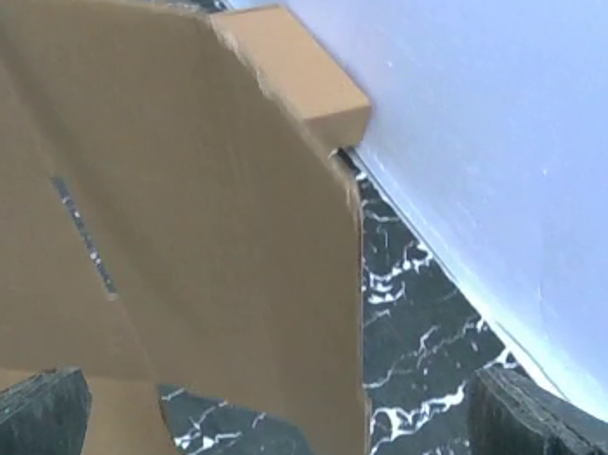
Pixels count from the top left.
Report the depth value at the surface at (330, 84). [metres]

0.694 metres or so.

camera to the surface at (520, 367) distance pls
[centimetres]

Its depth is about 55.9 centimetres.

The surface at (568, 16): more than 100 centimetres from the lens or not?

nope

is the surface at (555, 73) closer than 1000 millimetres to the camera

yep

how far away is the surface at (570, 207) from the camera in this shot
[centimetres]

It's 52.2 centimetres away.

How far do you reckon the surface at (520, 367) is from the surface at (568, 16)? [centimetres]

About 27.1 centimetres, straight-line.

